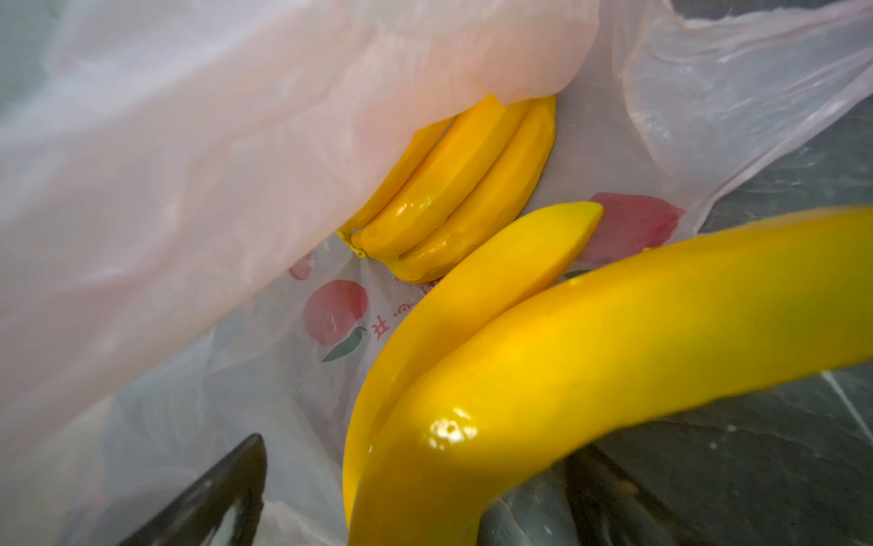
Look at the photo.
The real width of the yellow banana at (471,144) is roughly 3.0cm.
